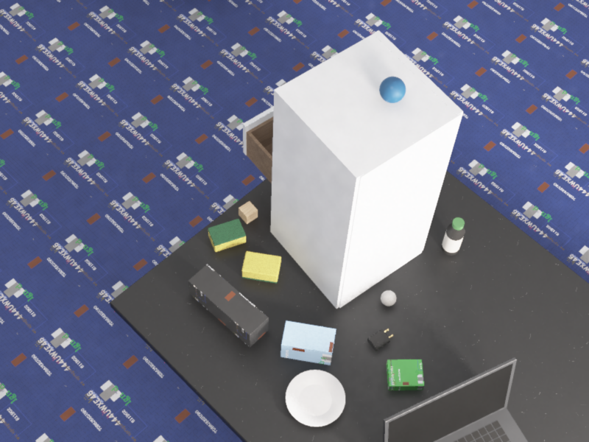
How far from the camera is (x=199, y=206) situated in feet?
11.38

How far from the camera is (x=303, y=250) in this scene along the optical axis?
2494 millimetres

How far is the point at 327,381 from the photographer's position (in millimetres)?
2400

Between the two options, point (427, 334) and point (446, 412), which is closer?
point (446, 412)

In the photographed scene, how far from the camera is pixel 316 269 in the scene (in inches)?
97.79

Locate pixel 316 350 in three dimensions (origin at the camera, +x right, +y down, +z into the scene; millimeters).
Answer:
(52, 311, 2374)

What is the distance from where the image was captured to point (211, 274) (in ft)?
8.12

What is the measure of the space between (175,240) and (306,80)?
1.38 metres

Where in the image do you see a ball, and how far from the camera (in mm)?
[392,89], 2069 mm

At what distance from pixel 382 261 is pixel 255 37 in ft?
5.53

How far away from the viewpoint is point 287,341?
2.38 meters

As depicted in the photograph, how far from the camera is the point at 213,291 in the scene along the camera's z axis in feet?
8.04

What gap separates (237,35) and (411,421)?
6.953 feet

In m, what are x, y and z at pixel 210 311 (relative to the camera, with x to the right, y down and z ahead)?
(-0.214, 0.231, 2.499)

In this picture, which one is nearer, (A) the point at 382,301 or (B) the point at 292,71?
(A) the point at 382,301

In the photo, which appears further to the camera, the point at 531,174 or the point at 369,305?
the point at 531,174

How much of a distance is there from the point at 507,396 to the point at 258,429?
0.60 meters

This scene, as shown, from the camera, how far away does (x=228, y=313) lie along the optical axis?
2.42 metres
